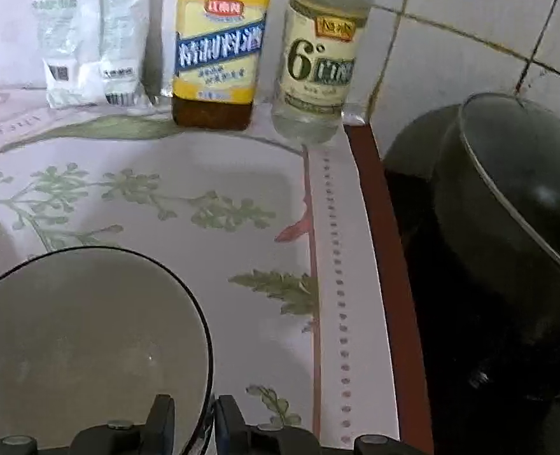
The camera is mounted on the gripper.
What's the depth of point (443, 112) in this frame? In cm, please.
around 48.5 centimetres

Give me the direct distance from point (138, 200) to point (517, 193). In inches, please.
around 13.2 inches

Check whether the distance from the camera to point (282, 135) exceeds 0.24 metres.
yep

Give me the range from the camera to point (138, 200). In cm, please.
around 35.3 centimetres

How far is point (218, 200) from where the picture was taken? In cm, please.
around 36.9 centimetres

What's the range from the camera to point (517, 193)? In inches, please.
around 15.8 inches

